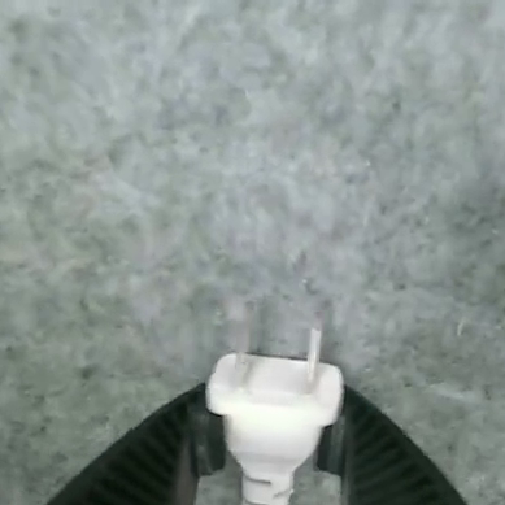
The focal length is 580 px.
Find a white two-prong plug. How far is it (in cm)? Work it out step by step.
Pixel: (275, 404)
Opposite edges: (207, 387), (317, 443)
Span in the image = sqrt((317 - 207)^2 + (443 - 387)^2) = 123 px
Physical span: about 2.4 cm
Depth = focal length * physical span / span in the image = 580 * 2.4 / 123 = 11.3 cm
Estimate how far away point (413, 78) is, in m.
0.100
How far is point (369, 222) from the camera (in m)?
0.109
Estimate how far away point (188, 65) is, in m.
0.096
